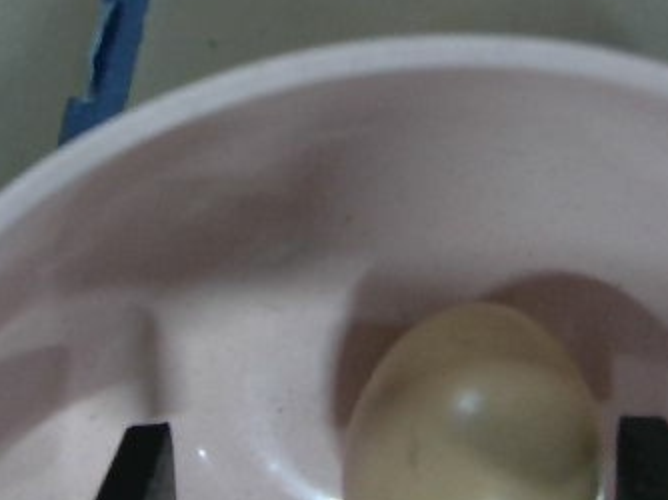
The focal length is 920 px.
Input: If I flick the tan egg @ [475, 451] sideways toward whichever left-or-right border of the image is farthest, does it go left or right?
Output: left
Input: If you counted objects on each side of the photo's vertical midline, which side's count, left or right, would leave out the pink bowl @ [77, 251]?
Output: right
